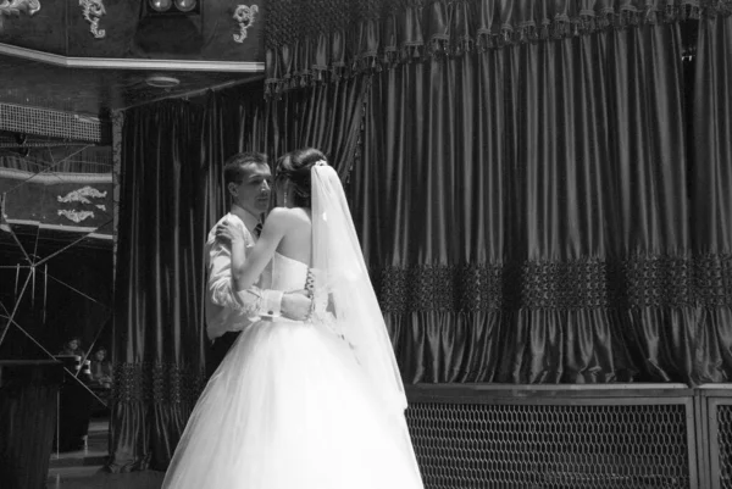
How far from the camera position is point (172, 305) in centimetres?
582

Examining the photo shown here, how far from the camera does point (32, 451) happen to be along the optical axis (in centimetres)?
405

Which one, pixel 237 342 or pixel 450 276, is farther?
pixel 450 276

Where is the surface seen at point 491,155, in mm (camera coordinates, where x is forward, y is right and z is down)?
(4488, 616, -439)

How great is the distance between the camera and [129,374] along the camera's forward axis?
586cm

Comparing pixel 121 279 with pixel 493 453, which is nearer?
pixel 493 453

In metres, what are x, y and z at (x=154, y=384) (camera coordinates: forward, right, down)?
(5.78, -1.34, 0.89)

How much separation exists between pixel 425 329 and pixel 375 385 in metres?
1.40

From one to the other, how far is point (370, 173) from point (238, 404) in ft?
6.91

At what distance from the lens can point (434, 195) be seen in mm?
4605

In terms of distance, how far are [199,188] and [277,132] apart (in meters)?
0.78

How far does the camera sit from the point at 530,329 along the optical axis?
4.24m

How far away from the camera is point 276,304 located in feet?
10.6

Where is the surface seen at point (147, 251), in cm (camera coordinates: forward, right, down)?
(603, -145, 5)

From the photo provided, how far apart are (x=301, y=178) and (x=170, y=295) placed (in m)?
2.83

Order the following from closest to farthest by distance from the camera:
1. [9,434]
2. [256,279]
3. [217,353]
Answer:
[256,279], [9,434], [217,353]

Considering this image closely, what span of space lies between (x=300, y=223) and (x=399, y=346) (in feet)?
5.13

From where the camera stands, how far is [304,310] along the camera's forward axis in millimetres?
3225

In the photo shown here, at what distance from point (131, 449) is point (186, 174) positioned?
1.80 meters

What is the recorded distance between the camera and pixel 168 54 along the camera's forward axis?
5246 millimetres

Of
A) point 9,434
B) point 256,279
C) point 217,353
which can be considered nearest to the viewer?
point 256,279

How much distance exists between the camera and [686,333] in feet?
12.5
